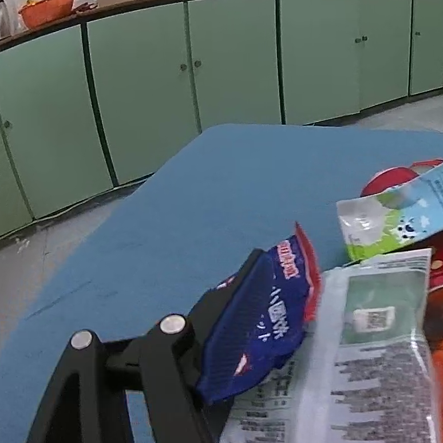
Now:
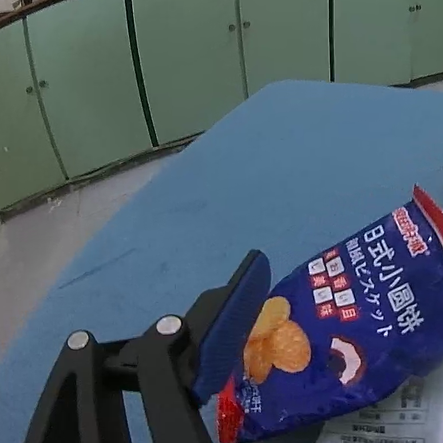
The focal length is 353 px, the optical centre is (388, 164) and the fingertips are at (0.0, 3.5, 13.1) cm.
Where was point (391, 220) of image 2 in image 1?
[276, 251]
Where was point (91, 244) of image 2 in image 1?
[53, 280]
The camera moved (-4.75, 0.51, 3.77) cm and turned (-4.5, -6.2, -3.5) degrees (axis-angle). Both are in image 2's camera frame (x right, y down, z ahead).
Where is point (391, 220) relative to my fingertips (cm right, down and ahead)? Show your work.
Match in image 1: (276, 251)
Lens distortion: too large to triangulate
Depth ≈ 17.1 cm
Right of the camera = (x - centre x) · depth / focal length = (391 - 388) · 17.1 / 353 = 0.1 cm
Down from the camera = (y - centre y) · depth / focal length = (220 - 164) · 17.1 / 353 = 2.7 cm
Offset = (right, down, depth) - fingertips = (0.1, 2.7, 17.1) - (0.0, 3.5, 13.1) = (0.1, -0.8, 4.0) cm
Between the fingers? no
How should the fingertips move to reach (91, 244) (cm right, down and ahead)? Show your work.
Match in image 1: (53, 280)
Lens distortion: too large to triangulate
Depth ≈ 19.5 cm
Right of the camera ≈ -23.1 cm
Down from the camera ≈ 6.2 cm
Offset = (right, down, depth) - fingertips = (-23.1, 6.2, 19.5) - (0.0, 3.5, 13.1) = (-23.1, 2.7, 6.4) cm
Between the fingers? no
